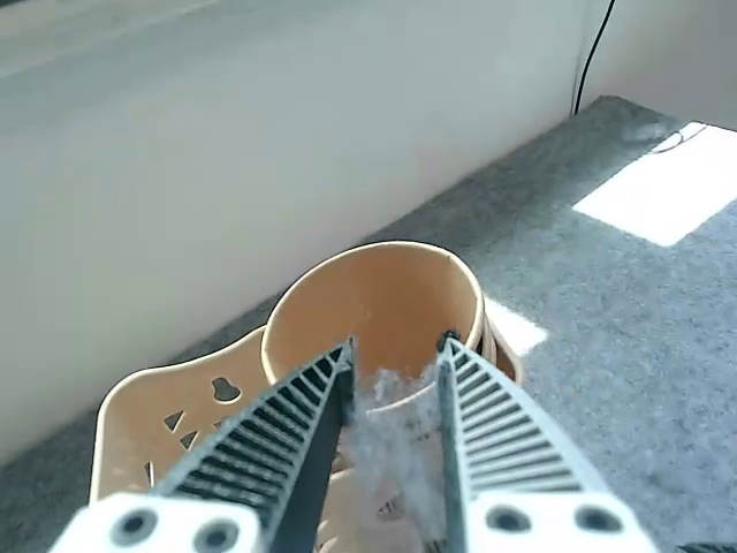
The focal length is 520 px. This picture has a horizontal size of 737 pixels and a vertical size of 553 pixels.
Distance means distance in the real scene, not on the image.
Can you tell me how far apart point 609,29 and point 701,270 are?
0.328 m

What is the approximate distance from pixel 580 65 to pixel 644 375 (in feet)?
1.275

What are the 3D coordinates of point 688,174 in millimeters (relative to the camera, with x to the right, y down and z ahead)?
(301, -94, 489)

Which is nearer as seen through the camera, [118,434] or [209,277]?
[118,434]

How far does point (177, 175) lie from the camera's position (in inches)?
14.55

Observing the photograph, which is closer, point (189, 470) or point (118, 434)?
point (189, 470)

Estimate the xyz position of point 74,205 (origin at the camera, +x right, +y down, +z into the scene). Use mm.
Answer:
(-190, -45, 338)

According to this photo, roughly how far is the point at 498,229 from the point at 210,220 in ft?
0.844

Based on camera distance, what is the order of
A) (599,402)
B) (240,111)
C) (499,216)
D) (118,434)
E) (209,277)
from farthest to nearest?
(499,216)
(209,277)
(240,111)
(599,402)
(118,434)

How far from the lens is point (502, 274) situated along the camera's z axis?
438mm

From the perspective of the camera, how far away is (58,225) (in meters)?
0.338

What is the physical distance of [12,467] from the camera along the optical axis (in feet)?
1.265

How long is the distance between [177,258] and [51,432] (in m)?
0.167

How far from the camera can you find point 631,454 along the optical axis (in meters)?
0.306

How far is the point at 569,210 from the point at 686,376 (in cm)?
19.5

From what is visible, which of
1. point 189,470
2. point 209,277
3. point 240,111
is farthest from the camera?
point 209,277

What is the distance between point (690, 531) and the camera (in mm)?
269

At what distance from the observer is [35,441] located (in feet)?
1.306

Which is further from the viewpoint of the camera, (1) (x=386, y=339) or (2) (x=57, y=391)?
(2) (x=57, y=391)

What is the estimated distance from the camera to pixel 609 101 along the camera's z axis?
0.617 m

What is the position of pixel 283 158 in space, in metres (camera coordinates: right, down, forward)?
(-0.067, -0.093, 0.415)

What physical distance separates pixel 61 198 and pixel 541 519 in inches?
13.68

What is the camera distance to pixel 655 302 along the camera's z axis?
386 millimetres
